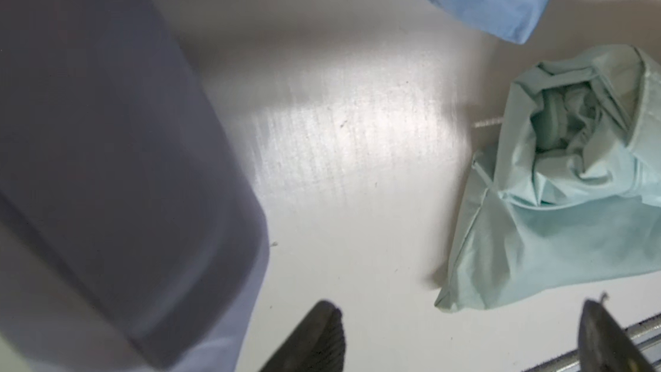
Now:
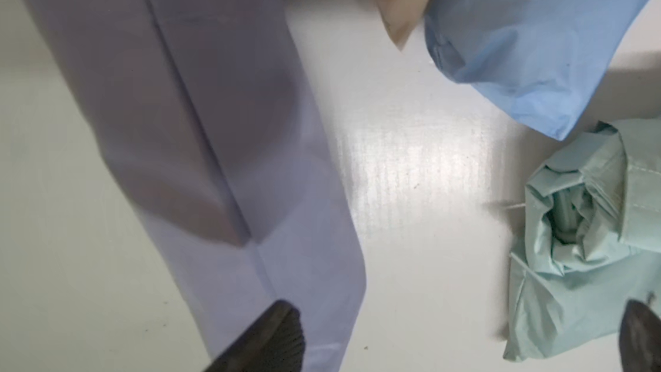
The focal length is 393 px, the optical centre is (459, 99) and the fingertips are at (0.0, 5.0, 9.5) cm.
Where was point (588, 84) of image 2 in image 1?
out of view
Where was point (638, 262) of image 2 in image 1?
[613, 216]
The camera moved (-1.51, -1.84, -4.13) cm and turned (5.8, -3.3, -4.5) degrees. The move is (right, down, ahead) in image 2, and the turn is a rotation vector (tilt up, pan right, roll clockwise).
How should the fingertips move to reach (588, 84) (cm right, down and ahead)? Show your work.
In image 1: out of view, so can't triangulate
Depth ≈ 15.0 cm
Right of the camera = (x − centre x) × depth / focal length = (588 − 459) × 15.0 / 393 = 4.9 cm
Down from the camera = (y − centre y) × depth / focal length = (84 − 99) × 15.0 / 393 = -0.6 cm
From the fingertips = (right, down, depth) − fingertips = (4.9, -0.6, 15.0) − (0.0, 5.0, 9.5) = (4.9, -5.6, 5.5) cm
Between the fingers? no
